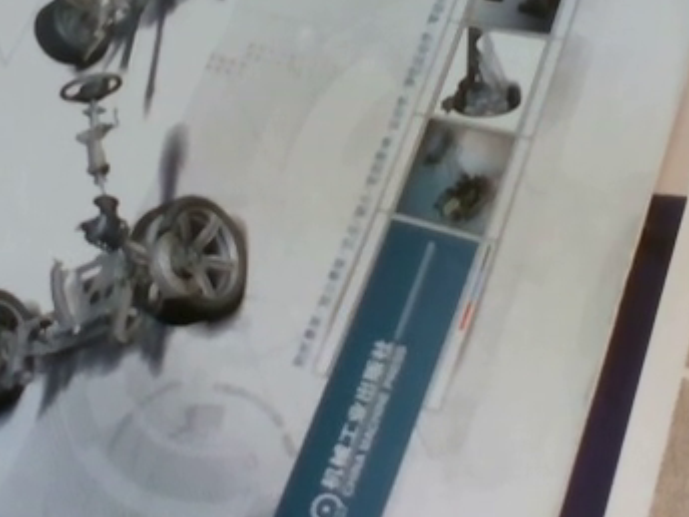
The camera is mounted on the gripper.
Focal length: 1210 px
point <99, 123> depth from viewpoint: 11.6 inches
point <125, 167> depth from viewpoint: 11.4 inches
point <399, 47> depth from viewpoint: 11.4 inches
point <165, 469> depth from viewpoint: 10.1 inches
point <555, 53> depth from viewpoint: 11.1 inches
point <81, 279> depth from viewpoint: 11.0 inches
